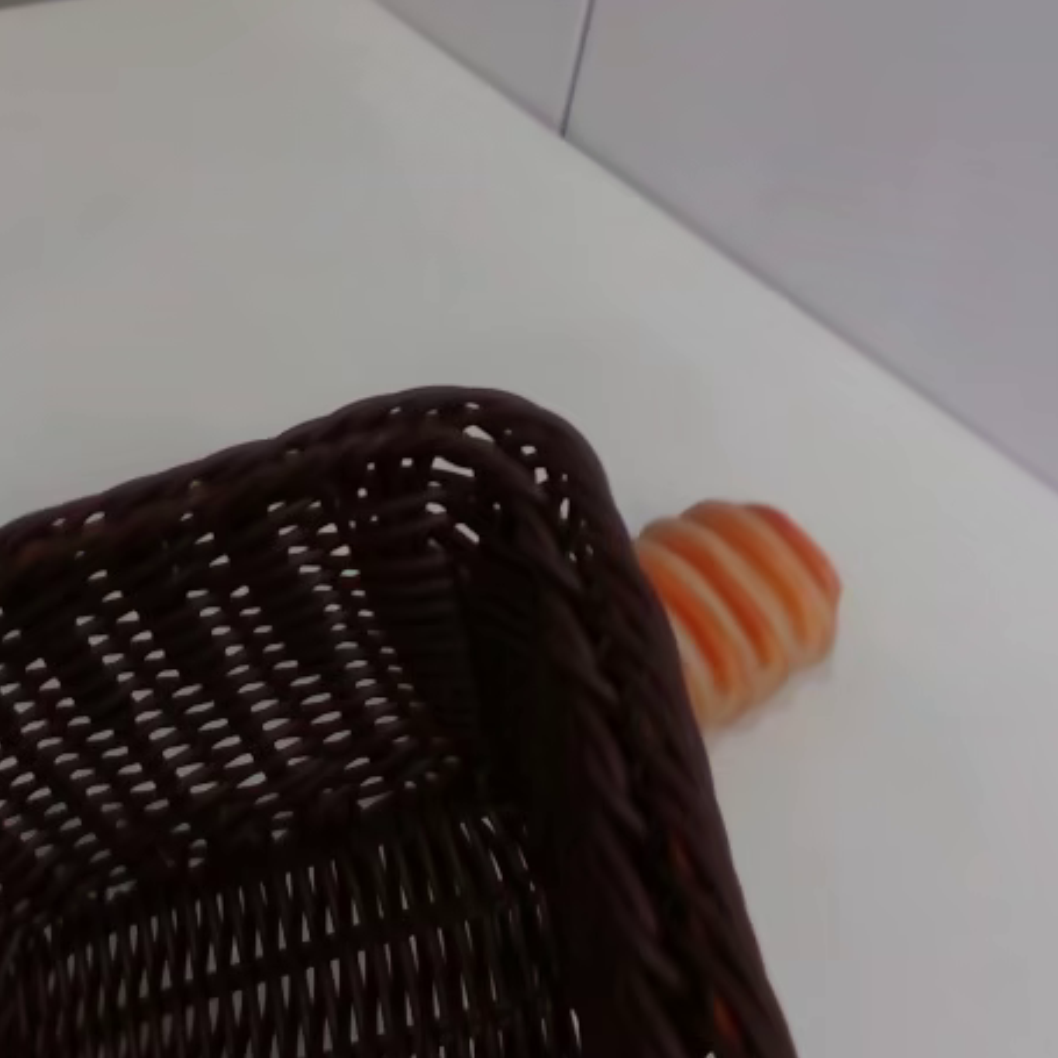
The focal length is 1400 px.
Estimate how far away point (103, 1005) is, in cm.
33.9
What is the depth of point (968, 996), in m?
0.369
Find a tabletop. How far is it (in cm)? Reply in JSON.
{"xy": [66, 249], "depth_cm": 56.5}
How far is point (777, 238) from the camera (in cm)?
57.6
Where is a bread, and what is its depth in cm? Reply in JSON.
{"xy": [735, 603], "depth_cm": 39.6}
